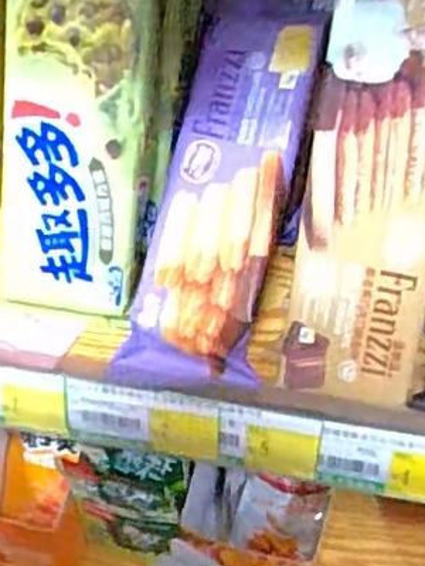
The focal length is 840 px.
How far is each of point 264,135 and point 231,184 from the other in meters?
0.03

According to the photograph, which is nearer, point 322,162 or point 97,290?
point 322,162

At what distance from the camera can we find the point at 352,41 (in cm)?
35.7

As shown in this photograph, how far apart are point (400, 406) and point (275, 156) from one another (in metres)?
0.14

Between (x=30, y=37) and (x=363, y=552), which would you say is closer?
(x=30, y=37)

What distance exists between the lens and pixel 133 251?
42.1cm

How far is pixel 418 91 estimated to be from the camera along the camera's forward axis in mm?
356

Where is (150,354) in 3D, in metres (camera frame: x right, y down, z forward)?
(-0.030, 0.035, 0.412)

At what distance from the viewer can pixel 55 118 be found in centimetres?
41.1

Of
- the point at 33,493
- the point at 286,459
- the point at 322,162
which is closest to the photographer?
the point at 322,162

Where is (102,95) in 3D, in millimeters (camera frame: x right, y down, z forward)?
(-50, -85, 400)

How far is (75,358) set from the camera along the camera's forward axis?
41.8 cm

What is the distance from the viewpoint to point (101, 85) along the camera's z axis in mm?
399

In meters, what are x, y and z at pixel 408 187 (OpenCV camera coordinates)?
(0.083, -0.040, 0.362)

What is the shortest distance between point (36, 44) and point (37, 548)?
0.36 meters

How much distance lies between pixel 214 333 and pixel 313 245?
0.07m

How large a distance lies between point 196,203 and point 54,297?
0.286 feet

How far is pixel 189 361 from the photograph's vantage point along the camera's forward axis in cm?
40.6

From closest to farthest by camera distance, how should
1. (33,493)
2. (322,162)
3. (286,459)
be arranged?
(322,162) → (286,459) → (33,493)

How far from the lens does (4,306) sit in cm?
44.2

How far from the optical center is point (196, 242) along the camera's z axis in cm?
41.7

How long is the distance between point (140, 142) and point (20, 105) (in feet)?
0.19

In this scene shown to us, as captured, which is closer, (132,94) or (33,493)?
(132,94)
